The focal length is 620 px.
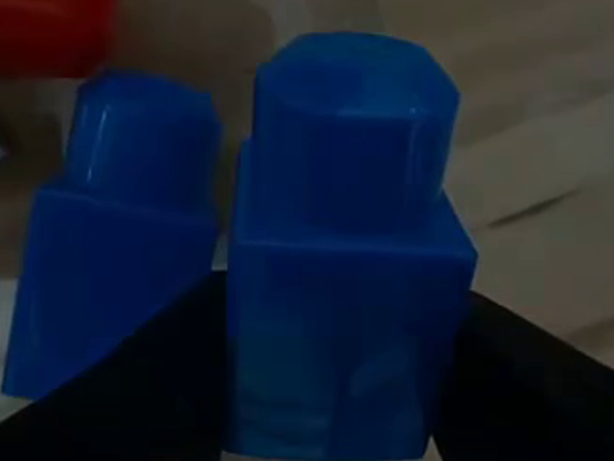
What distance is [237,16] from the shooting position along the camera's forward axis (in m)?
0.132

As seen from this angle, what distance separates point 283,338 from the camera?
82mm

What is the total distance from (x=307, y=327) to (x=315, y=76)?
0.033m

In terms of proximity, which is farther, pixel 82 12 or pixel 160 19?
pixel 160 19

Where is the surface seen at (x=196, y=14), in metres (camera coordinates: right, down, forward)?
(-0.024, -0.047, 0.130)

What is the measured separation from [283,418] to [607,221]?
117 millimetres

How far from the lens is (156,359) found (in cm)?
7.2

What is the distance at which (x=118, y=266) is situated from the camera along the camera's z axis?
0.110m

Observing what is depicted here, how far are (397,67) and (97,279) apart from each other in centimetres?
6.5

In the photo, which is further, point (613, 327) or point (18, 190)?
point (613, 327)

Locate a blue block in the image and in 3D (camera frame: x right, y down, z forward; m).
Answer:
(338,251), at (0.004, 0.003, 0.079)

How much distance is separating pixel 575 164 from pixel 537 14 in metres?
0.039

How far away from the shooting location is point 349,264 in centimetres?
7.9

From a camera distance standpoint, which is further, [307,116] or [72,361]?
[72,361]

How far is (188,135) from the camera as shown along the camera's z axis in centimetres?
11.4

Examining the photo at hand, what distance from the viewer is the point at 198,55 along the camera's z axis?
133 mm

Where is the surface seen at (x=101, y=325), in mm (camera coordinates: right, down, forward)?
(-38, 17, 112)

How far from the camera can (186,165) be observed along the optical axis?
0.375ft
